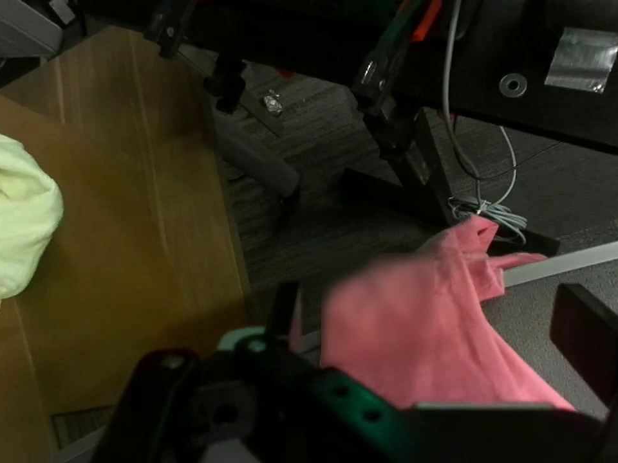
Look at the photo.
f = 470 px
From the lens, the point at column 463, row 62 is about 0.36 metres away.
Of the point at column 62, row 33 and the point at column 98, row 426, the one nearer the lens is the point at column 98, row 426.
In this image, the depth of the point at column 77, row 228 is roughly 0.60 metres.
The depth at the point at column 545, row 175 is 1.26 metres.
The estimated depth of the point at column 94, row 245 from the camera is 0.61 metres.
In camera coordinates, the point at column 141, row 92 has a depth of 0.83 metres.
The point at column 94, row 245 and the point at column 141, row 92 are 0.34 metres apart.
In the real scene, the point at column 463, row 62 and the point at column 545, row 175 are separated by 1.04 metres, point to point.
